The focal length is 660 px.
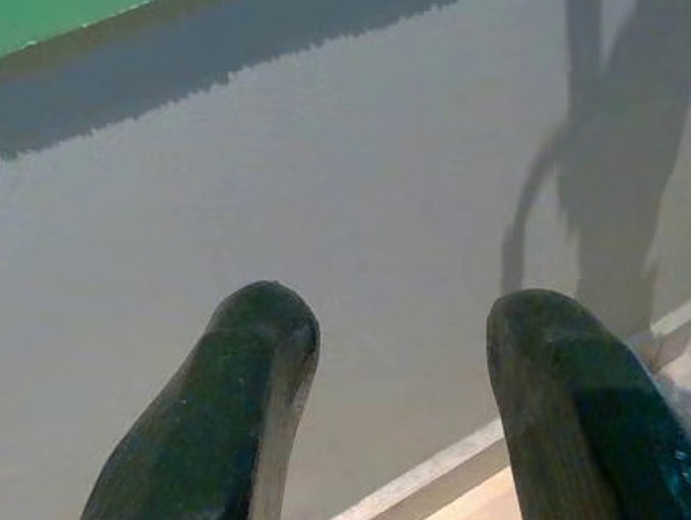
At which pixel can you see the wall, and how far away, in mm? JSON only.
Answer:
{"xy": [227, 219], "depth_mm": 297}

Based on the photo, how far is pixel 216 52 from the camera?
237 mm

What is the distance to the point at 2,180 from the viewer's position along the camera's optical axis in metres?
0.226

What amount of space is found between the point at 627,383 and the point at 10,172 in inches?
8.57

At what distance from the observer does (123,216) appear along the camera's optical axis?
0.265m

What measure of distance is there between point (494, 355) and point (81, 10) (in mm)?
164

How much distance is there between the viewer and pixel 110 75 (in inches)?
8.66

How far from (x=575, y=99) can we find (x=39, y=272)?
0.298m

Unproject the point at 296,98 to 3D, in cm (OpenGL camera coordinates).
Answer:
(-2.0, 6.7, -27.1)

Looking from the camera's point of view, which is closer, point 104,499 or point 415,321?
point 104,499

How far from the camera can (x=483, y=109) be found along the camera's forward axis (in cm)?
34.1

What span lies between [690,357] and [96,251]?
2.448 feet

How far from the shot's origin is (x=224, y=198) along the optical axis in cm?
28.7

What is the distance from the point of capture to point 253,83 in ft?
0.835

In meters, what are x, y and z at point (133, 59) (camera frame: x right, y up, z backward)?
(-0.072, 0.068, -0.220)

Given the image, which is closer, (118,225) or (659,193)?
(118,225)

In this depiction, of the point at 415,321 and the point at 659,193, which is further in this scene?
the point at 659,193

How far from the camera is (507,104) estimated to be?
34.8 centimetres
